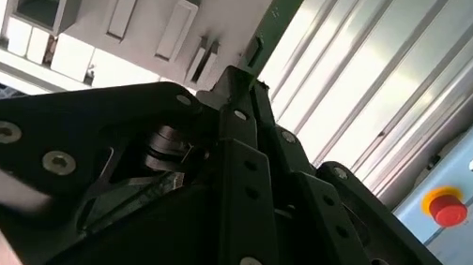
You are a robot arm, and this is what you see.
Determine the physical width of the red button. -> ~1.3 inches
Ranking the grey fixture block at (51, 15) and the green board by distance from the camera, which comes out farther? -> the grey fixture block
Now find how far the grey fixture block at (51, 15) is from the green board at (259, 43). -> ~7.8 inches
